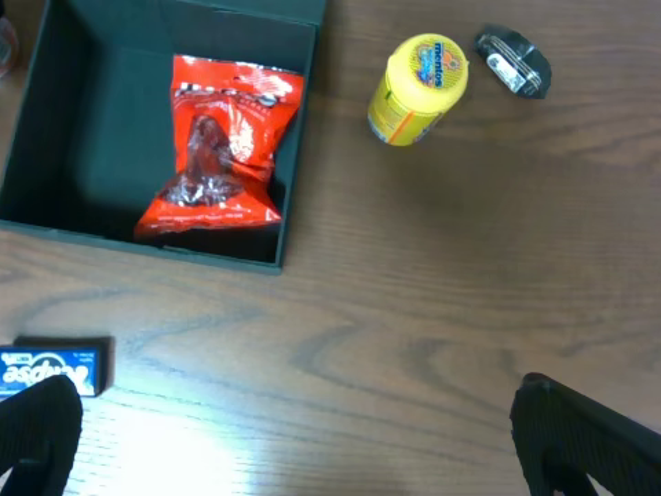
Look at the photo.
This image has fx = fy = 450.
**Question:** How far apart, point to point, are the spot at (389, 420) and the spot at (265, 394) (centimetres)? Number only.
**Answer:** 10

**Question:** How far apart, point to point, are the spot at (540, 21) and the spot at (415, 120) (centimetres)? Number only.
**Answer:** 20

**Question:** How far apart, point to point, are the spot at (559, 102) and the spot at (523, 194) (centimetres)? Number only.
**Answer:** 10

